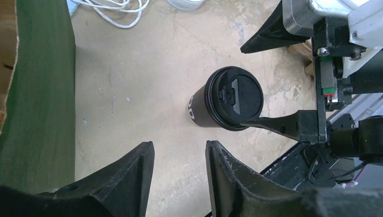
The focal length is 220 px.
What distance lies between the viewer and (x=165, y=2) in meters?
0.409

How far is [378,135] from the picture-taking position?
1.261ft

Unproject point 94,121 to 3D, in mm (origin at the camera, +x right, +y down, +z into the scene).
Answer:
(-145, 19, 327)

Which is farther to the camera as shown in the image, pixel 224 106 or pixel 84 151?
pixel 84 151

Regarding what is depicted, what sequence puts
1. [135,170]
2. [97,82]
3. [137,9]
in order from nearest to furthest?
[135,170], [97,82], [137,9]

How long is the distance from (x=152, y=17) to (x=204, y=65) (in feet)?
0.417

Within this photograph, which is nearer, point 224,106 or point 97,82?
point 224,106

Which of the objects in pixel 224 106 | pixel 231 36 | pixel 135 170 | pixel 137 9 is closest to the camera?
pixel 135 170

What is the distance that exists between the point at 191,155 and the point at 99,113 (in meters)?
0.164

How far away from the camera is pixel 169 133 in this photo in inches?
14.53

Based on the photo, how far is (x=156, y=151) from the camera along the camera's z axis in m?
0.355

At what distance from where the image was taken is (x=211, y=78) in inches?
11.34

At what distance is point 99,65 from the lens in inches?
13.53

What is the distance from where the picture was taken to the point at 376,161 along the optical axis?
38.7cm

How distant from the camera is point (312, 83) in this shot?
0.528m

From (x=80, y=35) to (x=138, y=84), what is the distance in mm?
116

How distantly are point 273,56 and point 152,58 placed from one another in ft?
0.904

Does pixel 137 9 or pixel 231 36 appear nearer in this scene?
pixel 137 9

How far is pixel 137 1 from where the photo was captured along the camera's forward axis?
38.5cm

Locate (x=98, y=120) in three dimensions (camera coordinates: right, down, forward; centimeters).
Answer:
(-14.0, 1.9, 32.9)

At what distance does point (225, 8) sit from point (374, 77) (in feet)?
1.192

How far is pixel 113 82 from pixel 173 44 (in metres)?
0.129

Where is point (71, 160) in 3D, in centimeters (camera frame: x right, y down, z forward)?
(-14.8, 6.4, 27.0)
